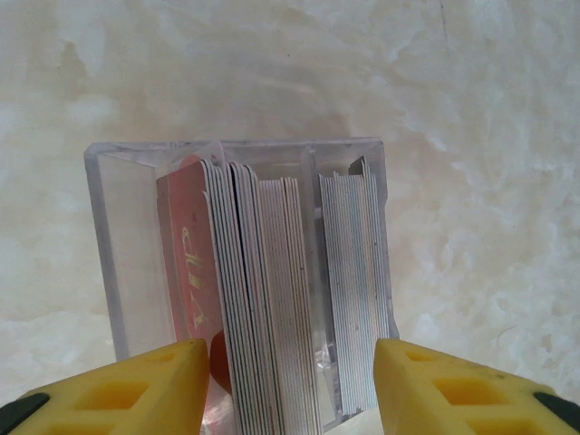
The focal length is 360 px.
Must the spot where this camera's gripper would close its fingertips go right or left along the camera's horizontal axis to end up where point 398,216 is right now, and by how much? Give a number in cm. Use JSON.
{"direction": "right", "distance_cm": 5.9}

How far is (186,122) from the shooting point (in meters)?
0.155

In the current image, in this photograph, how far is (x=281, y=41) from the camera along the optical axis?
170 mm

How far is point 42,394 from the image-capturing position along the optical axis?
2.51 inches

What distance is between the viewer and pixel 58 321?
140 millimetres

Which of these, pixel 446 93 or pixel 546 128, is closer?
pixel 446 93

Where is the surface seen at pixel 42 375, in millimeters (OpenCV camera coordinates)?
(-98, 61, 139)

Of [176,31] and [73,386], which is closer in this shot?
[73,386]

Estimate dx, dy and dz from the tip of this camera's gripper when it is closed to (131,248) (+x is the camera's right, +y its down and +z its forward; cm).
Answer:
(-6.7, -2.4, 5.6)

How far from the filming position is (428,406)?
0.060 meters

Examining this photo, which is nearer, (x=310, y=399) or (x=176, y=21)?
(x=310, y=399)

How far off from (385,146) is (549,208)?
0.460 ft

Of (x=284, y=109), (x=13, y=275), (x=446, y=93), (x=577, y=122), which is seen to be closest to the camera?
(x=13, y=275)

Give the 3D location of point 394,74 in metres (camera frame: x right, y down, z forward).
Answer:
(0.057, -0.080, 0.193)

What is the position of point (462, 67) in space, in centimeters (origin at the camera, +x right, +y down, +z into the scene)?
(10.3, -9.2, 21.1)

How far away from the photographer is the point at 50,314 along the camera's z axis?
0.139 m

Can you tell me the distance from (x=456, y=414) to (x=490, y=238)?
0.195m

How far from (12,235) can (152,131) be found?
6.6 cm

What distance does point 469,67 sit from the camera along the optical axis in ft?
0.698

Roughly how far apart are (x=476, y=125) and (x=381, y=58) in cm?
7.5

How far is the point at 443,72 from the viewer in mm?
206

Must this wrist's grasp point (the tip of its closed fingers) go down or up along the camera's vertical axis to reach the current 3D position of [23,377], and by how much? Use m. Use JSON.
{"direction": "down", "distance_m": 0.025}

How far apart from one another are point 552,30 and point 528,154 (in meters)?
0.086

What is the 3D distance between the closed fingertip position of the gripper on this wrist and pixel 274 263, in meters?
0.025

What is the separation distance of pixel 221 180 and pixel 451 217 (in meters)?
0.168

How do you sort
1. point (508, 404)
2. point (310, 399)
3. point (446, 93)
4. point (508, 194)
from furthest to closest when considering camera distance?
point (508, 194) → point (446, 93) → point (310, 399) → point (508, 404)

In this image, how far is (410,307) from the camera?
203mm
